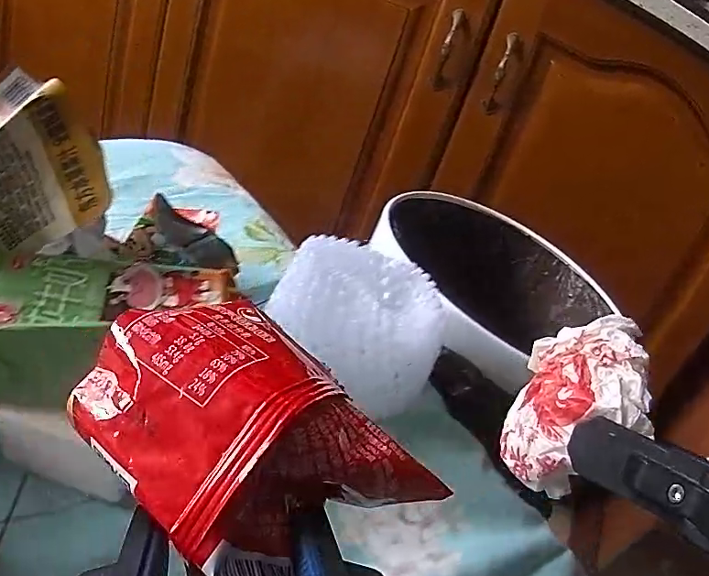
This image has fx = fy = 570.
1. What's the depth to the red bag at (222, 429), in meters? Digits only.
0.109
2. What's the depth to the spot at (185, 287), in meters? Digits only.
0.202
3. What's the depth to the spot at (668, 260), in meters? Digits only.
0.714
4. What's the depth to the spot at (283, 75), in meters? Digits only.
0.795
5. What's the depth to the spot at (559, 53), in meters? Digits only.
0.652
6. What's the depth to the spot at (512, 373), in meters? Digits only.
0.302
